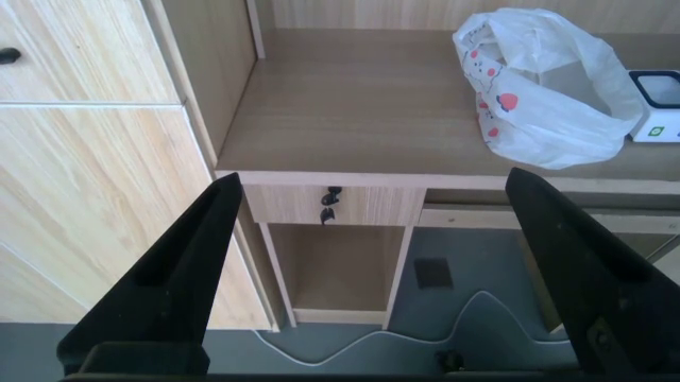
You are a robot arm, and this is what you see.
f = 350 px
the spot at (646, 51) compared to the spot at (85, 41), nearer: the spot at (85, 41)
the spot at (94, 107) compared to the spot at (462, 327), nearer: the spot at (94, 107)
the spot at (604, 204) compared to the spot at (516, 128), nearer: the spot at (516, 128)
